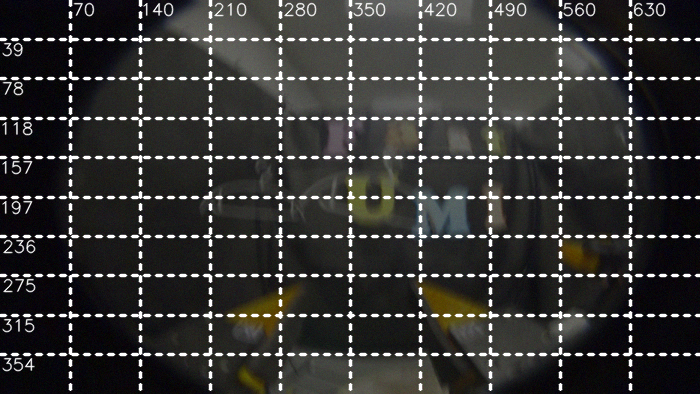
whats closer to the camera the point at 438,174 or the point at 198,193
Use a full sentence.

Weighing the point at 438,174 against the point at 198,193 for camera distance, the nearer is the point at 198,193.

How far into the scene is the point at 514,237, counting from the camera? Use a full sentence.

From the look of it, the point at 514,237 is 36.9 in from the camera.

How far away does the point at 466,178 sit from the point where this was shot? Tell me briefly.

The depth of the point at 466,178 is 42.7 in.

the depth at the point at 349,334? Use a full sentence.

The point at 349,334 appears at a camera distance of 38.9 in.

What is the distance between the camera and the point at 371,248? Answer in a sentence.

The camera's distance to the point at 371,248 comes out to 43.0 in.

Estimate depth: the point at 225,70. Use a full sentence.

From the lens, the point at 225,70 is about 31.7 in away.

